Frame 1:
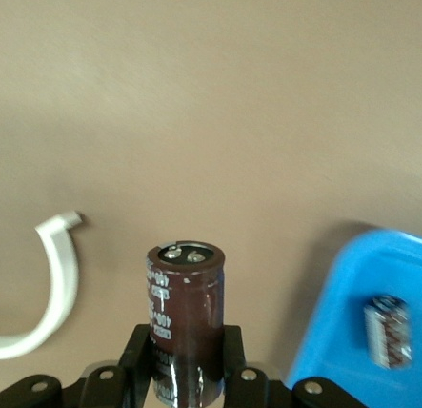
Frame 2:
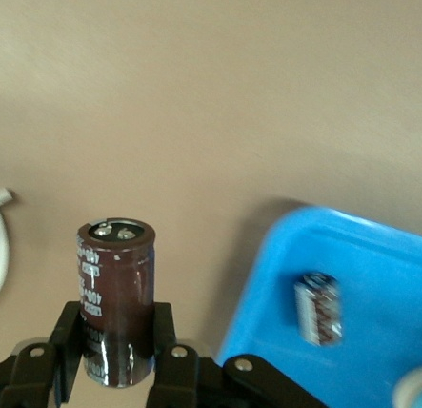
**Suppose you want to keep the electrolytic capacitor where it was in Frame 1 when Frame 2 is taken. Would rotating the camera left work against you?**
no

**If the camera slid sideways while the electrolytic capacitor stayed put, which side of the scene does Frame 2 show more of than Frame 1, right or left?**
right

